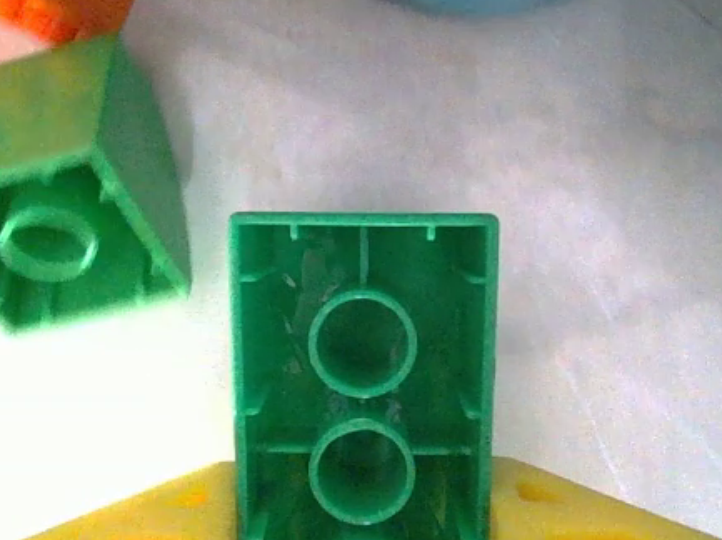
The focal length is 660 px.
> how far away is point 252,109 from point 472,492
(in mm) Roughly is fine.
~69 millimetres
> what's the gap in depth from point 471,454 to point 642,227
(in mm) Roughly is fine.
~26 millimetres
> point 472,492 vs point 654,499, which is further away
point 654,499
